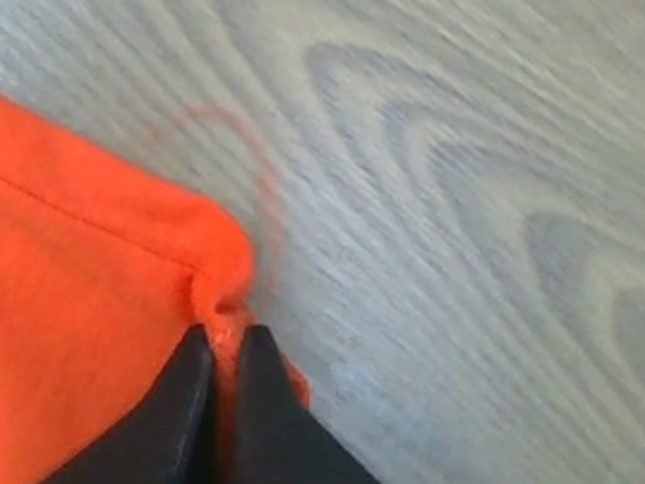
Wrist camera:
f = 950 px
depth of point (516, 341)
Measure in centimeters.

16.5 cm.

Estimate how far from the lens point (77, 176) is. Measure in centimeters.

14.7 cm.

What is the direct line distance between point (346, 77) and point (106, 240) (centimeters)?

4.7 cm.

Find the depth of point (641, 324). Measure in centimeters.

16.9 cm.

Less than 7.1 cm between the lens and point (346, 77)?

Nope.

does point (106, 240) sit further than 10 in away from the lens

Nope.

